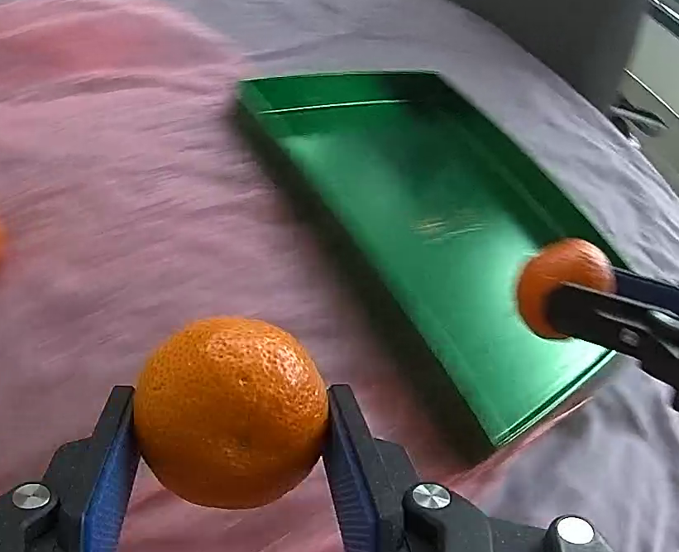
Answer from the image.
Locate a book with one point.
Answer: Can't see any book
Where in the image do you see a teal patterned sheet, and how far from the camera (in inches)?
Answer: Not in this picture
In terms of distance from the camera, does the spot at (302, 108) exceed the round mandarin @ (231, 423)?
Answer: Yep
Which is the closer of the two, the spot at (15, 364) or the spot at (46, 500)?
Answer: The spot at (46, 500)
